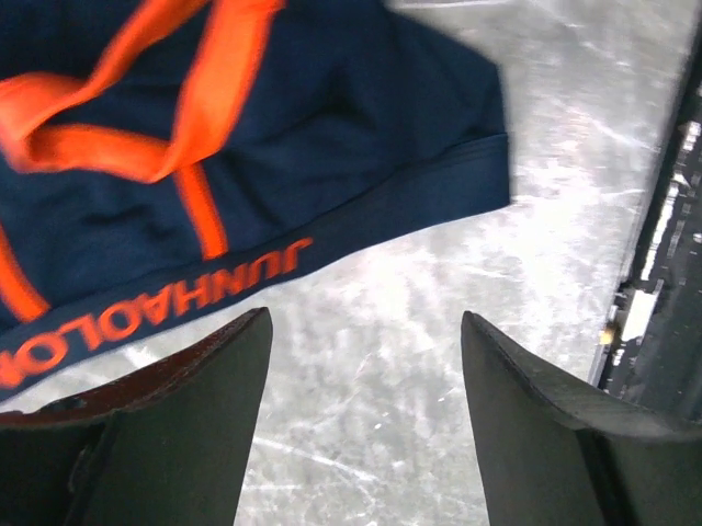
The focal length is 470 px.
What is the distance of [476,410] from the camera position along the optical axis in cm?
12.2

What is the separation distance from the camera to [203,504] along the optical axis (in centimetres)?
9.7

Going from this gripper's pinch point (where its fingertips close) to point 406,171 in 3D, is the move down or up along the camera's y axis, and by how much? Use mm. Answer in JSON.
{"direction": "up", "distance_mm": 59}

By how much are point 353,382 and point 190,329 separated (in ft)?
0.324

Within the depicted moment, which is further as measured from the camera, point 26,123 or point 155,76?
point 155,76

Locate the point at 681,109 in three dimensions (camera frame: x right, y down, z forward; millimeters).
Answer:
(141, -66, 191)

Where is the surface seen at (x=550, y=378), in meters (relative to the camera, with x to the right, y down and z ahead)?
(0.038, 0.022, 0.088)

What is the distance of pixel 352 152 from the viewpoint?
20.6 cm

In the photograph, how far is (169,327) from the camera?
24.1cm

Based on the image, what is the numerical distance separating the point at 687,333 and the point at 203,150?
0.833 ft

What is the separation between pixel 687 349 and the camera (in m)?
0.237

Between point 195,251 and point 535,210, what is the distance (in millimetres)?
169

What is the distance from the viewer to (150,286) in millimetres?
247

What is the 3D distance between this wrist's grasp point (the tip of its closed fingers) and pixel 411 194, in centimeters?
8.6

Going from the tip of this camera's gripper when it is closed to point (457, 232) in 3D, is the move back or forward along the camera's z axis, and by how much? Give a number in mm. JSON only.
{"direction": "forward", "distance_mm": 80}

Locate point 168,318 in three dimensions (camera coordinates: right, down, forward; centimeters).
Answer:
(-9.0, 2.8, 24.2)

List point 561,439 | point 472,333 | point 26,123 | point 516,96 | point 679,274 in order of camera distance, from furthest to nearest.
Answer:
point 679,274 → point 516,96 → point 26,123 → point 472,333 → point 561,439

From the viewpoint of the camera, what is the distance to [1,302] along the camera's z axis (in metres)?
0.242

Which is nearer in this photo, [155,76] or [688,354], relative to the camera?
[155,76]

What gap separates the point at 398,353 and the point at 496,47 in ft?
0.530

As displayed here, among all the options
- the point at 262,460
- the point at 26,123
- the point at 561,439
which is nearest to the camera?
the point at 561,439

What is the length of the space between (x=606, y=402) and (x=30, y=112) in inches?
7.81

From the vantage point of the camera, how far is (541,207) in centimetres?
21.8

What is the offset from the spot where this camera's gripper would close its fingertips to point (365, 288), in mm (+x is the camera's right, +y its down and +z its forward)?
(3, -5, 101)

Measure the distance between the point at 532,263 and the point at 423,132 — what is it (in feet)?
0.287

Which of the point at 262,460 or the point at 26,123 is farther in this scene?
the point at 262,460

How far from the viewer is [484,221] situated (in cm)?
22.5
